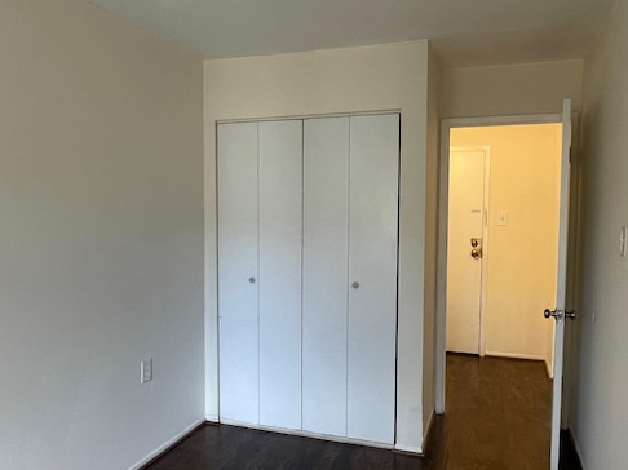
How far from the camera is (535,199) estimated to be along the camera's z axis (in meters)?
4.79

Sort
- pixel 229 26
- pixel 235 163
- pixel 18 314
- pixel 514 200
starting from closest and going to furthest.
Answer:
1. pixel 18 314
2. pixel 229 26
3. pixel 235 163
4. pixel 514 200

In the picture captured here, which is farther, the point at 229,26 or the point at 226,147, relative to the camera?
the point at 226,147

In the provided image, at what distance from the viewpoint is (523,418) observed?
346 cm

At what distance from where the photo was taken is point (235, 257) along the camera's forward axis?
3290mm

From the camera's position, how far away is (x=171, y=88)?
2944mm

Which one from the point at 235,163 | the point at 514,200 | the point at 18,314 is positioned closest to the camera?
the point at 18,314

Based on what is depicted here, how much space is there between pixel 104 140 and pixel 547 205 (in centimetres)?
386

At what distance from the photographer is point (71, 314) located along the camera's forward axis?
2.26 m

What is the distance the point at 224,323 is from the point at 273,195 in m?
0.89

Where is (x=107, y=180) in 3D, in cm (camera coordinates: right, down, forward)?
(-98, -26, 246)

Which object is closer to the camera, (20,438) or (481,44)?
(20,438)

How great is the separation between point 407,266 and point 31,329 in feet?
6.17

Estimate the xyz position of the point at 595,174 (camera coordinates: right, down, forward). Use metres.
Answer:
(1.46, -0.31, 2.76)

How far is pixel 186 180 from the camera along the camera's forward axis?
10.2ft

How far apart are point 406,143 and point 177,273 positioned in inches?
59.0

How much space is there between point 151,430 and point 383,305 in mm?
1461

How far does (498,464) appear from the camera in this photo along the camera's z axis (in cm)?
284

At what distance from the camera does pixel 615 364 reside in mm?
2121

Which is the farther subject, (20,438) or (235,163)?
(235,163)

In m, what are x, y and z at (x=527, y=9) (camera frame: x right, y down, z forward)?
(0.97, -1.02, 2.42)

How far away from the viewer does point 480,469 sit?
109 inches

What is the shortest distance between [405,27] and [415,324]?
61.8 inches
